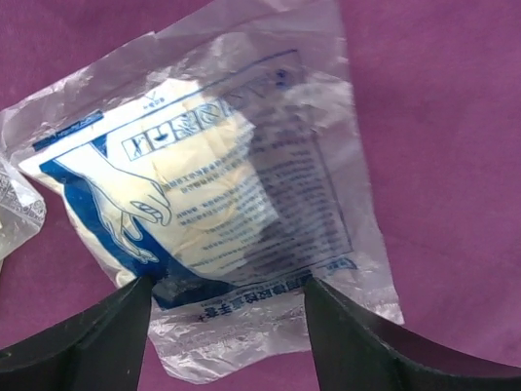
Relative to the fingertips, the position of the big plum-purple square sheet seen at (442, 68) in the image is higher.
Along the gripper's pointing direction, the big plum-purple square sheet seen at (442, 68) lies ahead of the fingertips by 0.030 meters.
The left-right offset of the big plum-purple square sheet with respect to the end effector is 0.065 meters right.
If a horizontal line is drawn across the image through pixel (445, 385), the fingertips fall above it.
